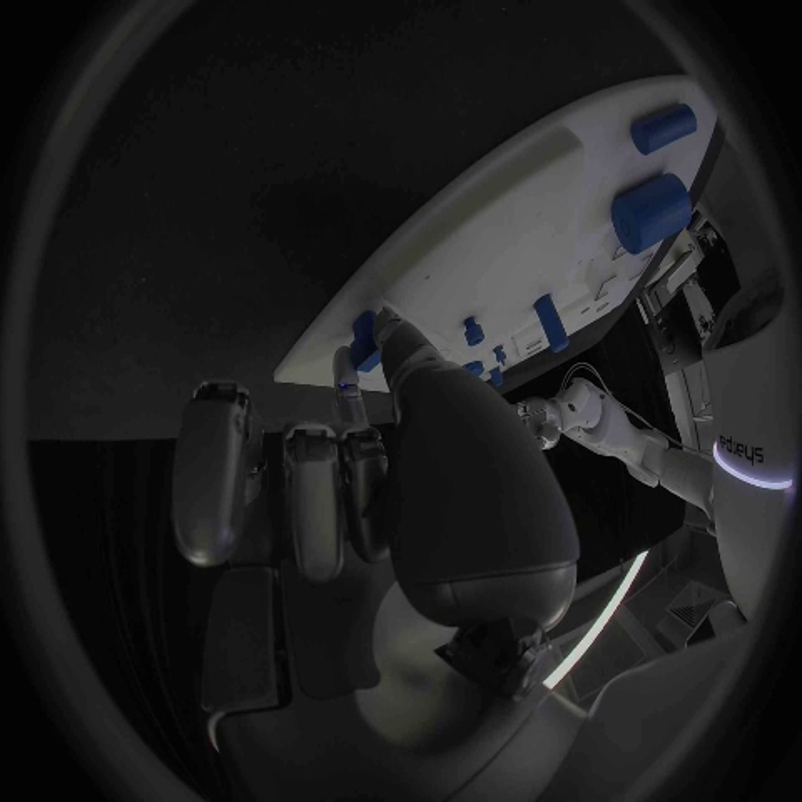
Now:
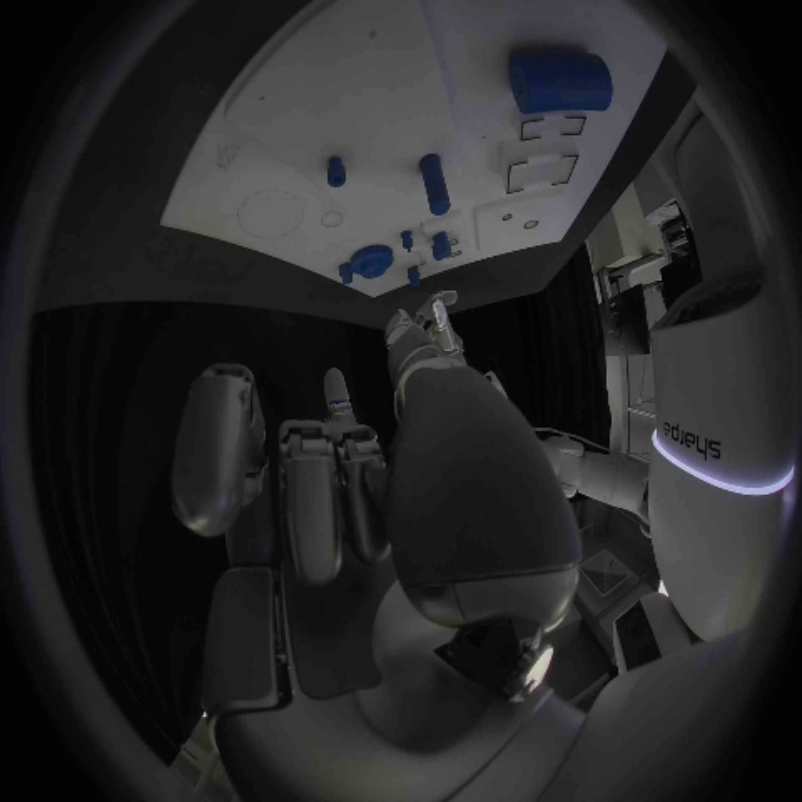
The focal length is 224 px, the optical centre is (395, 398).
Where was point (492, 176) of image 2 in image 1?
[578, 286]
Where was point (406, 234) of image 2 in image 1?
[498, 349]
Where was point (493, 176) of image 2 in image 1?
[580, 286]
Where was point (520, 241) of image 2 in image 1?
[590, 320]
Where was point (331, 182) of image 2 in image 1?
[472, 343]
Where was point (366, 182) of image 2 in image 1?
[488, 327]
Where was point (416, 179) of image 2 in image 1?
[529, 314]
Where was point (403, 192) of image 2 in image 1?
[514, 326]
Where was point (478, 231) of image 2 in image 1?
hidden
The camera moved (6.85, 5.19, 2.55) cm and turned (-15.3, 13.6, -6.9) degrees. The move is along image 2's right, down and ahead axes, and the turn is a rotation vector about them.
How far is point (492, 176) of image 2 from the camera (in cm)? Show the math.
In image 1: (578, 286)
Lens distortion: too large to triangulate
Depth ≈ 16.8 cm
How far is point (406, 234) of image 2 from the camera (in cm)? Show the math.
In image 1: (498, 349)
Lens distortion: too large to triangulate
Depth ≈ 25.2 cm
